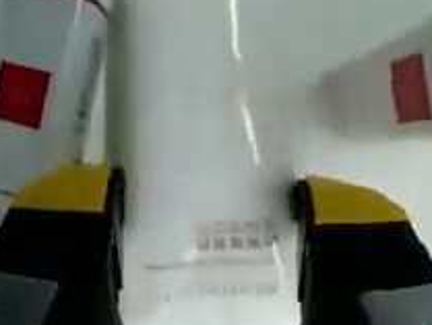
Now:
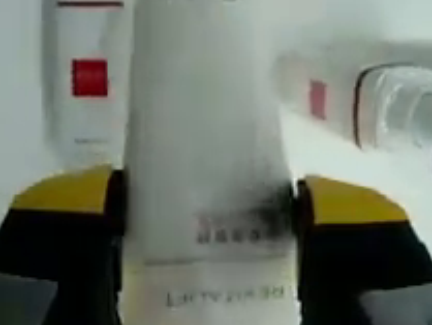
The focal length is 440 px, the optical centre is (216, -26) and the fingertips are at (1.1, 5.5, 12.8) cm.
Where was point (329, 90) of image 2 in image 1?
[431, 66]
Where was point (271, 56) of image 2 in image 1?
[312, 75]
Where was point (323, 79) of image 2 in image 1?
[415, 50]
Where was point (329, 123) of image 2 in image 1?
out of view
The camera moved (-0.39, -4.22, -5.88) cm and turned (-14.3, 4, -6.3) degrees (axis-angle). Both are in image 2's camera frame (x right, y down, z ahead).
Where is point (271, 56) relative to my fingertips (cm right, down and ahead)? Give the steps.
Match in image 1: (312, 75)
Lens distortion: small
With the camera's turn undone = (312, 75) rotated by (14.3, -4, 6.3) degrees = (273, -29)
Disparity in y = -29 − 56 = -85 px
Pixels from centre = -29 − (-26) = -3 px
Depth = (focal length × move down − pixels from centre × move ahead) / disparity = (440 × (-4.22) − (-3) × (-5.88)) / (-85) = (-1856.8 − 17.64) / (-85) = -1874.44 / (-85) = 22.1 cm
Right of the camera = (x − centre x) × depth / focal length = (271 − 216) × 22.1 / 440 = 2.8 cm
Down from the camera = (y − centre y) × depth / focal length = (56 − (-26)) × 22.1 / 440 = 4.1 cm
From the fingertips = (right, down, depth) − fingertips = (2.8, 4.1, 22.1) − (1.1, 5.5, 12.8) = (1.7, -1.4, 9.3) cm
Between the fingers? no
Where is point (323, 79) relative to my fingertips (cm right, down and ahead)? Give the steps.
Match in image 1: (415, 50)
Lens distortion: large, but it mostly cancels out here
With the camera's turn undone = (415, 50) rotated by (14.3, -4, 6.3) degrees = (373, -42)
Disparity in y = -42 − 79 = -121 px
Pixels from centre = -42 − (-26) = -16 px
Depth = (focal length × move down − pixels from centre × move ahead) / disparity = (440 × (-4.22) − (-16) × (-5.88)) / (-121) = (-1856.8 − 94.08) / (-121) = -1950.88 / (-121) = 16.1 cm
Right of the camera ≈ 4.1 cm
Down from the camera ≈ 4.0 cm
From the fingertips = (right, down, depth) − fingertips = (4.1, 4.0, 16.1) − (1.1, 5.5, 12.8) = (3.0, -1.5, 3.3) cm
Between the fingers? no
